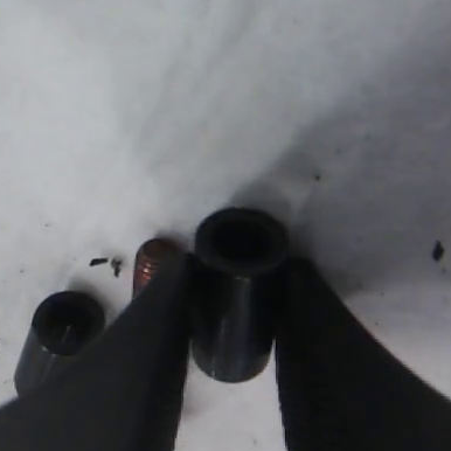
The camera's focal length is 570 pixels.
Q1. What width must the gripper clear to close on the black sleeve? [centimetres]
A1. about 1.5 centimeters

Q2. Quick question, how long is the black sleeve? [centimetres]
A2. about 3.6 centimeters

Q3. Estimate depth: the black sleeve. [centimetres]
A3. about 10.1 centimeters

